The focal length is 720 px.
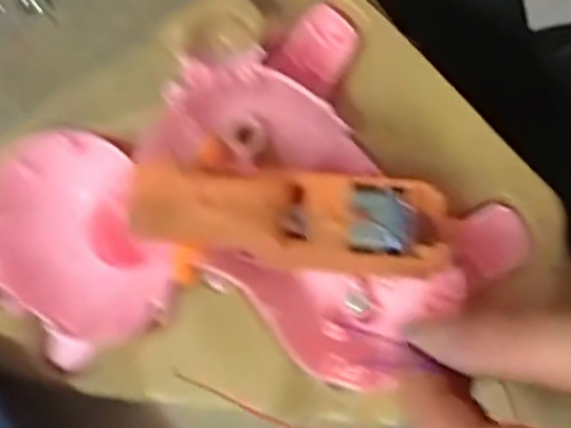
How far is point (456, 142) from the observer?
0.822 feet

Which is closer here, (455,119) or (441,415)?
(441,415)

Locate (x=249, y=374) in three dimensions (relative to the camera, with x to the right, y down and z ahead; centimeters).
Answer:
(-1.1, 5.1, 23.6)

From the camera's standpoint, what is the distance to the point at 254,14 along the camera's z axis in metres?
0.243

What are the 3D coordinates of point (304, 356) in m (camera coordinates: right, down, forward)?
(0.006, 0.045, 0.236)

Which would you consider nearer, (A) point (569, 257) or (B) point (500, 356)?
(B) point (500, 356)

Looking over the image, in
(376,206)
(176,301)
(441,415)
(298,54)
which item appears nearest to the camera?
(441,415)

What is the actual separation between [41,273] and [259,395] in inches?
3.38

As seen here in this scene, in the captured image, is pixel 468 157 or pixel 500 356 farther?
pixel 468 157

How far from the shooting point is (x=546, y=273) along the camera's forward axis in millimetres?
243

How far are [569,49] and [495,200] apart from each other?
0.119 meters

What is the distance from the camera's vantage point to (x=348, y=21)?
10.16 inches

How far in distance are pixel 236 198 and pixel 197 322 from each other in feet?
0.207

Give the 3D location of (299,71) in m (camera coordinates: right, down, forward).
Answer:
(0.005, -0.053, 0.264)

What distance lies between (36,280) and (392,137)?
13.3cm

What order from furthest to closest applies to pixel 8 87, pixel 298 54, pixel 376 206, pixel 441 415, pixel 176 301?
pixel 8 87 → pixel 298 54 → pixel 176 301 → pixel 376 206 → pixel 441 415

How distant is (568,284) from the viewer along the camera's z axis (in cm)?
24.1

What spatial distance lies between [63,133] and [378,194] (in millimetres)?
112

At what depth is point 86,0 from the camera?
305 mm

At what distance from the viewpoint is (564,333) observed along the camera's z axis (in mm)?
182

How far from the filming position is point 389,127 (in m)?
0.256

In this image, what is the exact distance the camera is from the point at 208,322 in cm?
23.8

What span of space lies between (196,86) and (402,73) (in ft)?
0.243
